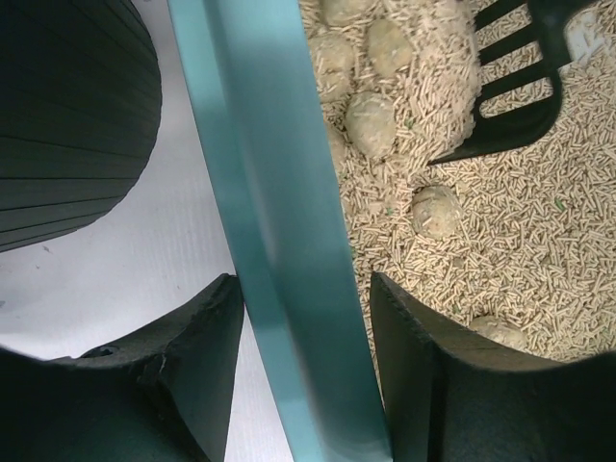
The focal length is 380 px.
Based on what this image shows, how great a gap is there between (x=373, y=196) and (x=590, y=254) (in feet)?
0.42

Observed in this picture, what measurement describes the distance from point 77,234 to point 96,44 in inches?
5.23

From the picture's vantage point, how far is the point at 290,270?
96 mm

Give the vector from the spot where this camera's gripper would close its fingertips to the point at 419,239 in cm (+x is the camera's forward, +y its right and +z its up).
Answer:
(5.8, 6.1, 1.6)

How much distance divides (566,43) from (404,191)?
0.09 meters

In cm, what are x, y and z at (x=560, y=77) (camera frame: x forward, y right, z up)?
(14.1, 9.5, 5.9)

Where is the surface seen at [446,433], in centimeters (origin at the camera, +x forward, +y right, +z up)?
(6.9, 2.5, -3.7)

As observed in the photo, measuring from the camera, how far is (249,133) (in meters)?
0.09

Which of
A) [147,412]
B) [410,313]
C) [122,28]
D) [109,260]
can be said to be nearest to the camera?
[147,412]

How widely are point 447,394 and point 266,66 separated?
7.3cm

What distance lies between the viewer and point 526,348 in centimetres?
20.7

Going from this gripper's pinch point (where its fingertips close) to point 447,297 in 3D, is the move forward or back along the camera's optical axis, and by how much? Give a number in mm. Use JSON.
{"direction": "forward", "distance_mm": 61}

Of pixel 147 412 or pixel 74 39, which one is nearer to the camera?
pixel 147 412

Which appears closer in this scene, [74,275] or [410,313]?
[410,313]

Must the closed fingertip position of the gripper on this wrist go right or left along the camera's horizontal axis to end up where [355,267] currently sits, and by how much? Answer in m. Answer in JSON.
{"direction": "right", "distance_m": 0.026}

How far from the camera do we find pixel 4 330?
24.8 centimetres

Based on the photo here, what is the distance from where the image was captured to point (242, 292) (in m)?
0.14

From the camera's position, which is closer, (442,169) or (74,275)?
(442,169)

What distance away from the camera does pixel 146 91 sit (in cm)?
20.7

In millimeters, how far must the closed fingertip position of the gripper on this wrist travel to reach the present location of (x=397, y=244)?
77

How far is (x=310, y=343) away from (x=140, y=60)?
0.18m

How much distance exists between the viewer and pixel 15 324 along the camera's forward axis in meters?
0.25

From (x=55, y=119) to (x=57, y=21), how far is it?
0.03 meters

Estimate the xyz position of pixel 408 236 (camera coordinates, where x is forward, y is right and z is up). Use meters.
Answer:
(0.207, 0.055, -0.001)

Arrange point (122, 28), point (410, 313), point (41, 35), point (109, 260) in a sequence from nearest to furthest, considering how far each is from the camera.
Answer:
point (410, 313), point (41, 35), point (122, 28), point (109, 260)

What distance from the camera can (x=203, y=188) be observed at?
236mm

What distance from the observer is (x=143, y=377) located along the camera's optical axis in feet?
0.20
